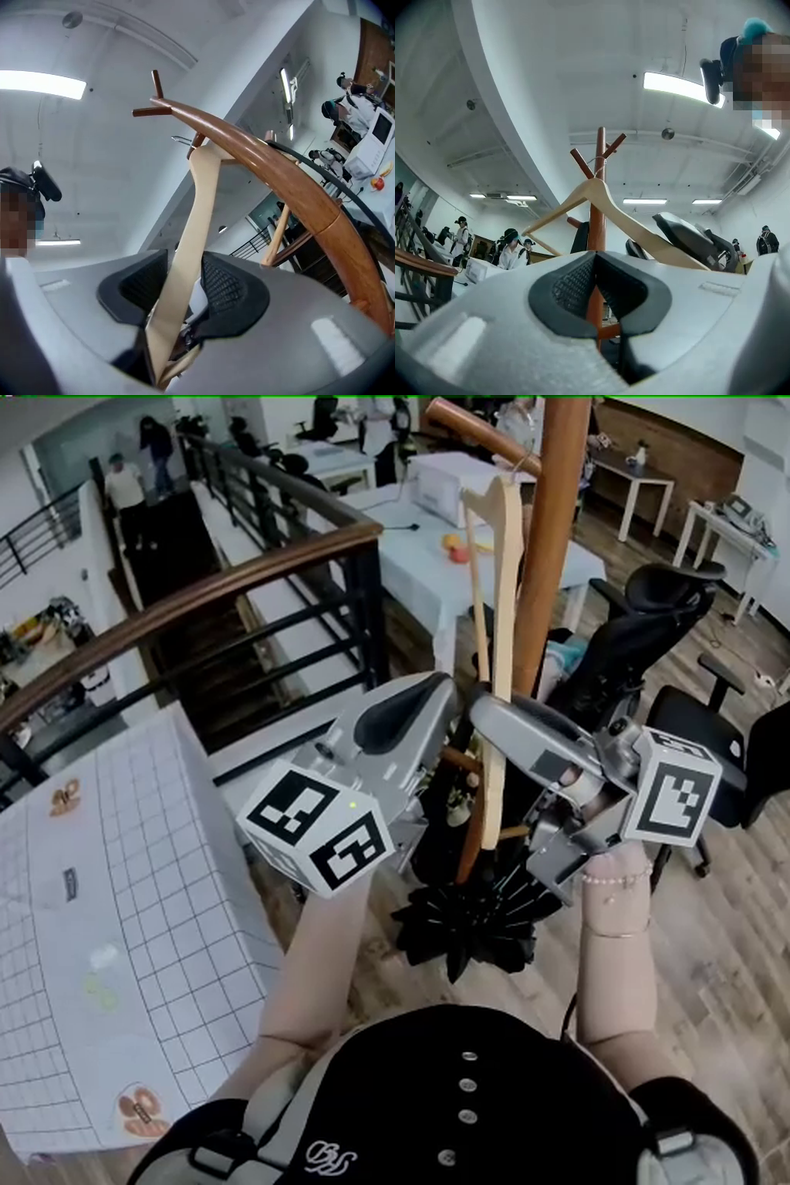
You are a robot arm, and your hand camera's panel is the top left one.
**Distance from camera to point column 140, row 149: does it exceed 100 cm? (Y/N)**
Y.

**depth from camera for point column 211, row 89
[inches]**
Approx. 44.9 in.

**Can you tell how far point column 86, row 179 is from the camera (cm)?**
Approx. 180.5 cm.

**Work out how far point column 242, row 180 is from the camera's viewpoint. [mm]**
Approx. 4546 mm.

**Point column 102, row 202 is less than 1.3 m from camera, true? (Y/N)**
N.

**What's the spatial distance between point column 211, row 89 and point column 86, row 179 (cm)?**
Approx. 275.5 cm.

